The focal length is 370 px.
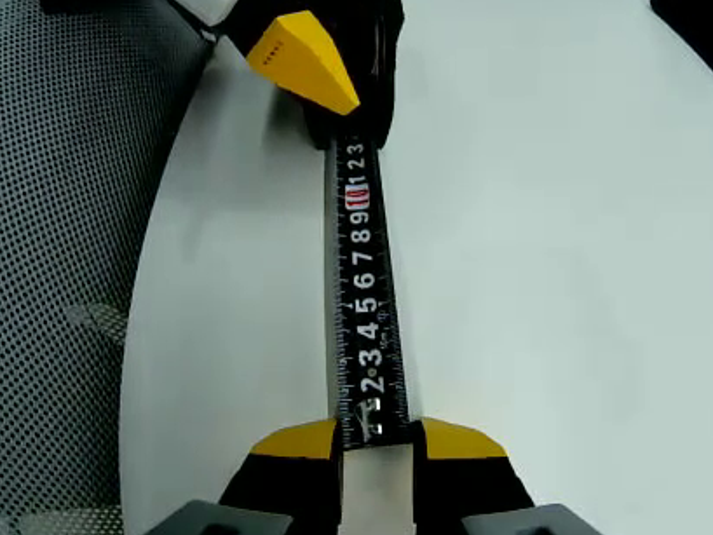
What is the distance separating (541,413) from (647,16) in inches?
19.58

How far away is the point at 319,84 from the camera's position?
0.14 metres

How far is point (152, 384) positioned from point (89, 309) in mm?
61

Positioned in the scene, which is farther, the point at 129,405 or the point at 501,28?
the point at 501,28

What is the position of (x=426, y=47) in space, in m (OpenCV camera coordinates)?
(0.047, -0.153, 0.222)

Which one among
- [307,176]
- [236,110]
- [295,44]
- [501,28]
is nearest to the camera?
[295,44]

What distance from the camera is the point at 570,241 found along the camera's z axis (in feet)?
0.52

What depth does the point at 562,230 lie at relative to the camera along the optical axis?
160 millimetres

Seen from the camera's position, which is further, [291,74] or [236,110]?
[236,110]

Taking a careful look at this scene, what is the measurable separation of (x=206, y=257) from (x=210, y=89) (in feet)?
0.42

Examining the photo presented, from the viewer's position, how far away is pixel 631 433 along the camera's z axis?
119 mm

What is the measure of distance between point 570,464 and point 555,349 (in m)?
0.05

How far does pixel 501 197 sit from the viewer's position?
0.17 m

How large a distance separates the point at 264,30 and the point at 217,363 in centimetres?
13.9

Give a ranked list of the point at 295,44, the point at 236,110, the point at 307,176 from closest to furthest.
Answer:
the point at 295,44
the point at 307,176
the point at 236,110

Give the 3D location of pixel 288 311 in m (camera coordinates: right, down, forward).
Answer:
(-0.028, 0.018, 0.152)

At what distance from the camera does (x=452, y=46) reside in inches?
8.75

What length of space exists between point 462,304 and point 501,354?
0.03 meters

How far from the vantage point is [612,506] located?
0.11 metres

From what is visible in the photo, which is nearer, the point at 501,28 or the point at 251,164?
the point at 251,164

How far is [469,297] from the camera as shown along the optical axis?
0.493 feet

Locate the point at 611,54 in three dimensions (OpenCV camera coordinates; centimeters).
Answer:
(22.2, -18.2, 22.5)

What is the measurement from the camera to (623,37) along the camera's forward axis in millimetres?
242
